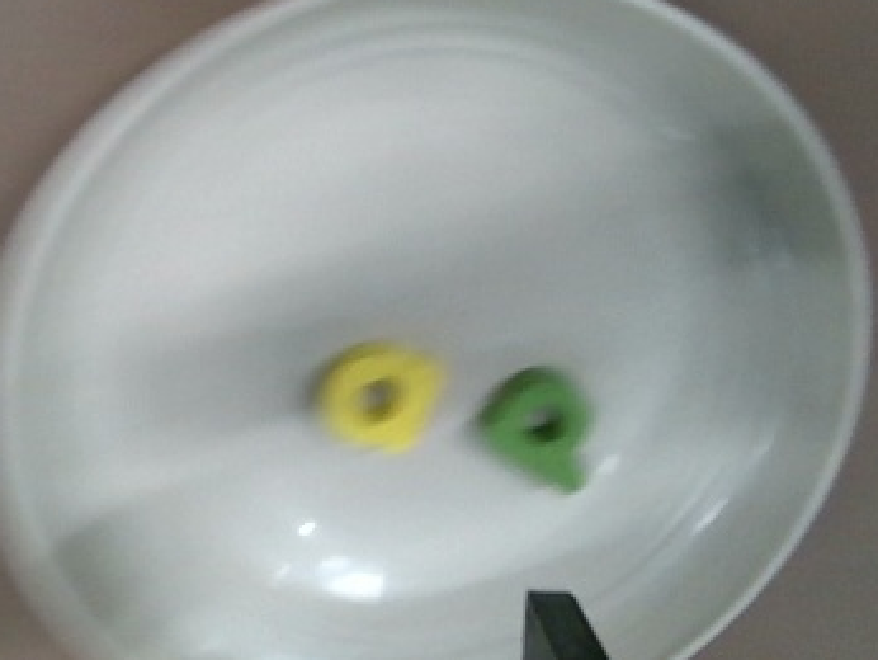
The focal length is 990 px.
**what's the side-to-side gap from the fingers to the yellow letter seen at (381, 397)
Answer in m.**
0.029 m right.

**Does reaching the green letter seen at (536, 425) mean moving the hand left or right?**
Right.

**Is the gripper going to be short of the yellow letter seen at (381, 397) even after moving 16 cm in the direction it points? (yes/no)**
No.

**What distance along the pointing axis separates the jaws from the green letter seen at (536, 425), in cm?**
About 8.4 cm.

